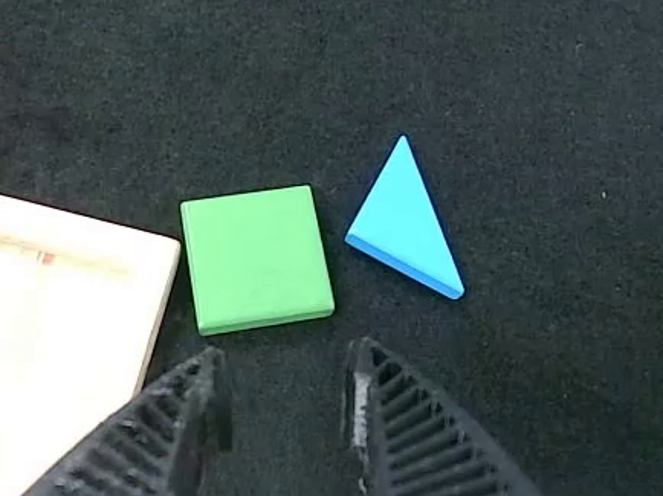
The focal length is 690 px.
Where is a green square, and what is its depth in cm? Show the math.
Pixel: (257, 266)
Endpoints: (190, 269), (323, 248)
Size in the image = sqrt((323 - 190)**2 + (269 - 248)**2) = 135 px
Actual size ~ 3.5 cm
Depth = focal length * actual size / size in the image = 690 * 3.5 / 135 = 17.9 cm
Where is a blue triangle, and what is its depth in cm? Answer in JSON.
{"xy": [396, 229], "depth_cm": 18.5}
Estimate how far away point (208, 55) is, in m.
0.21
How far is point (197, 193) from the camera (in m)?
0.19
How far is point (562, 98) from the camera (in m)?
0.21
